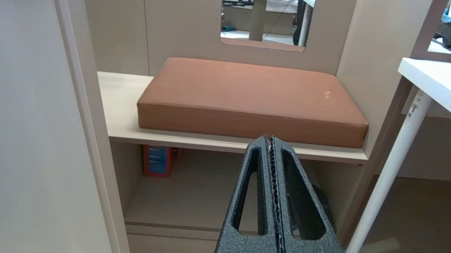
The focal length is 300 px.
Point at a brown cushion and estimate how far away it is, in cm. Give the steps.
Location: (206, 97)
Opposite edges: (145, 91), (360, 111)
Apparent size = √((360 − 145)² + (111 − 91)²) = 216 px
Physical size ≈ 68.3 cm
Distance = focal length × physical size / apparent size = 300 × 68.3 / 216 = 94.9 cm
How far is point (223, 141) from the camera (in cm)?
89.6
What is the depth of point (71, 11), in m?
0.437
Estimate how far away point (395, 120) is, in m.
0.812
